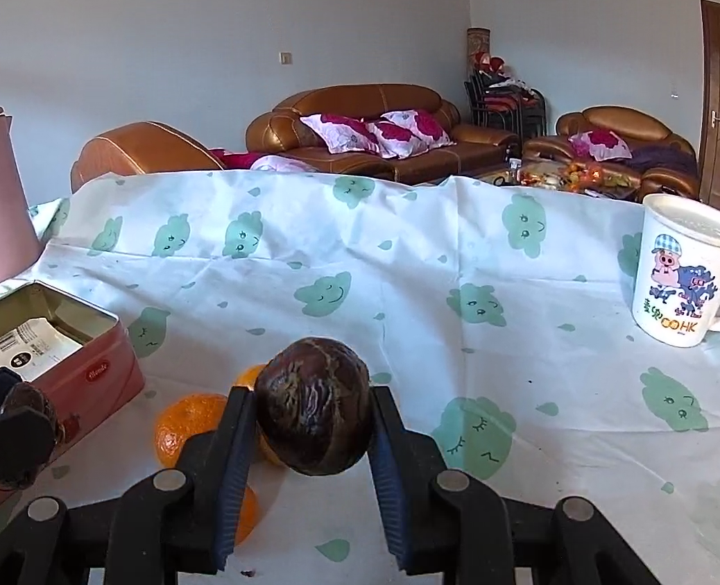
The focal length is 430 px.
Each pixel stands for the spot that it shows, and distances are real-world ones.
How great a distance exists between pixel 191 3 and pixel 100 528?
2.936 m

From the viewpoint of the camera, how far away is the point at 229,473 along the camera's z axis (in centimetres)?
8.2

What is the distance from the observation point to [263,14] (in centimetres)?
246.3

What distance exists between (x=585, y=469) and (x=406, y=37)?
161.39 inches

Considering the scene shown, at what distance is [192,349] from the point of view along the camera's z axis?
0.279m

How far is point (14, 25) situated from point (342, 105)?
228.1cm

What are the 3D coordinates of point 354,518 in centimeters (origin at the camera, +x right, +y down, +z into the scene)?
(0.0, 9.9, 16.9)

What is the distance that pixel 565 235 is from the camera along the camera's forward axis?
372mm

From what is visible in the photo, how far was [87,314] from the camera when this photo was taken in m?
0.255

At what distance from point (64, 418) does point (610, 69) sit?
4547 millimetres

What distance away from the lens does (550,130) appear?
3.910 meters

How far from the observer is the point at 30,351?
265 mm

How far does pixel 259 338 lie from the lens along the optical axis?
0.293 meters

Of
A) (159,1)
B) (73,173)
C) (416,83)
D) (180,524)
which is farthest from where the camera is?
(416,83)

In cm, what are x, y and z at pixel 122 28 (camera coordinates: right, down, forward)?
(-134.1, -157.2, 185.6)

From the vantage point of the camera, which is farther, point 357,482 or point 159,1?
point 159,1

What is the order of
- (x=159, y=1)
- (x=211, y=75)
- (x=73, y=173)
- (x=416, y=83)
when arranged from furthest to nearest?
(x=416, y=83)
(x=211, y=75)
(x=159, y=1)
(x=73, y=173)

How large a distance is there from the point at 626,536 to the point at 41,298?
0.432 m

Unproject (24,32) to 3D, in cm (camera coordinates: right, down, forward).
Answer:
(-177.0, -144.8, 144.4)

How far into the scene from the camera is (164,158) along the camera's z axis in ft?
4.144

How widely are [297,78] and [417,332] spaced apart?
120.31 inches

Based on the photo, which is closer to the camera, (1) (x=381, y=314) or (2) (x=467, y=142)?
(1) (x=381, y=314)
